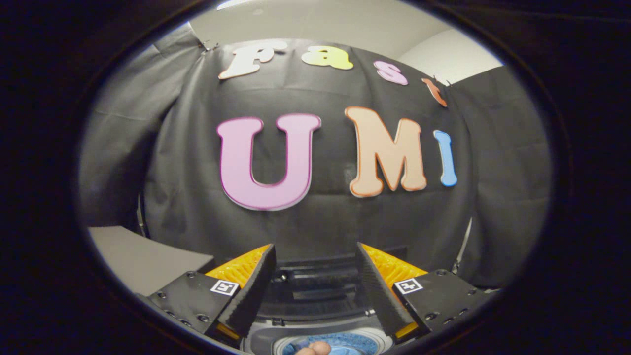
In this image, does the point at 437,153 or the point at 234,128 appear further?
the point at 437,153

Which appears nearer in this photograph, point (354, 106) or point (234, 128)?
point (234, 128)

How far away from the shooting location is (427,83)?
595 mm

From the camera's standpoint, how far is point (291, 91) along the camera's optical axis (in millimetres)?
430

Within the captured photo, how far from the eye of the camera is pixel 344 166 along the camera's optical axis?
436 mm

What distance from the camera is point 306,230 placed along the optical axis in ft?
1.393

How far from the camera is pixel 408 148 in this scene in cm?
47.7

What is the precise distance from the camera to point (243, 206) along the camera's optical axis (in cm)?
40.4

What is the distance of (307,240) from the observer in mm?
424

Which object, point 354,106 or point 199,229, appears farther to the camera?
point 354,106

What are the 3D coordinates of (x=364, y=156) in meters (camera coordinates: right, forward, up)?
(0.125, 0.431, 0.090)

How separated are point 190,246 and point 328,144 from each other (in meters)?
0.578

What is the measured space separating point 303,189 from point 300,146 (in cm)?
13.1

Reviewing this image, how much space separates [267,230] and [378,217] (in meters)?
0.328

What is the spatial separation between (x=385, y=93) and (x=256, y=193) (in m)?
0.618

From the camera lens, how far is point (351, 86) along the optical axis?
1.545 ft

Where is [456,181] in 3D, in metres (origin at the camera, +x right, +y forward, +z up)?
(0.636, 0.547, 0.014)
